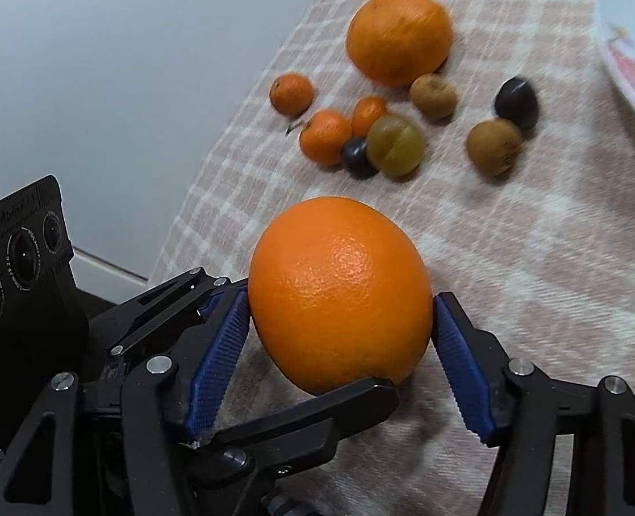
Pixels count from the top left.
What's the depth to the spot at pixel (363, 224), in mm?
About 109 mm
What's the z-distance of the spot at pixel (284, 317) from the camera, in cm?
About 10.2 cm
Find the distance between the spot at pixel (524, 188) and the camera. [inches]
About 5.4 in
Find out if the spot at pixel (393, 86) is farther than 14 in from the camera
No
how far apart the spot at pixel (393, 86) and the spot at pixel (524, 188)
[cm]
About 11.5 cm
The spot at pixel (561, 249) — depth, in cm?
About 11.7 cm
